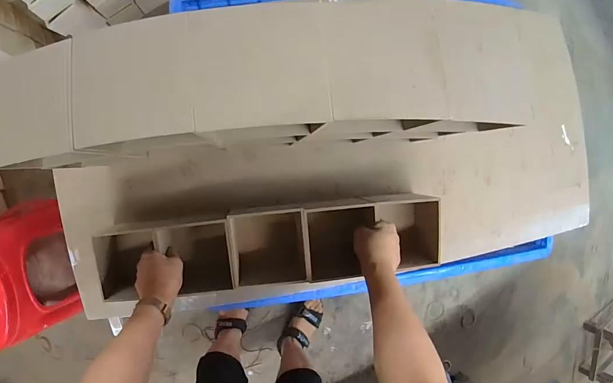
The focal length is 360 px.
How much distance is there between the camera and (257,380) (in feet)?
3.47

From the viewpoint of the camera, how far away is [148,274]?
1.529 feet

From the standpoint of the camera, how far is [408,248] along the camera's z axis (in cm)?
63.9

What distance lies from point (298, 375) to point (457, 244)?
488mm

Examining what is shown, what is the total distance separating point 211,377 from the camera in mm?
719

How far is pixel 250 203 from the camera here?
1.980 feet

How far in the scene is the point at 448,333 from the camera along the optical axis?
1169mm

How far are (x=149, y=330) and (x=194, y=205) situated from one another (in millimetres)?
250

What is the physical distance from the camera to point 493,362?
4.022 ft

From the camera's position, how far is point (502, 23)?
65.4 cm

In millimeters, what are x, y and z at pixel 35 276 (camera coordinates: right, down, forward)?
(-919, 274, 929)

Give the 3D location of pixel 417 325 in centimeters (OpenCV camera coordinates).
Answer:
(13.7, 15.6, 39.1)

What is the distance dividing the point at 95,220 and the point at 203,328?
628 mm

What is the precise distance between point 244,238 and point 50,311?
598 mm

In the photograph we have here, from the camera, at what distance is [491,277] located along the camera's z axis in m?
1.17

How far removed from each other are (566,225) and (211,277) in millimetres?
903

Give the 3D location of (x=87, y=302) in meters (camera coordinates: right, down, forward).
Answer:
(-0.428, 0.214, 0.579)
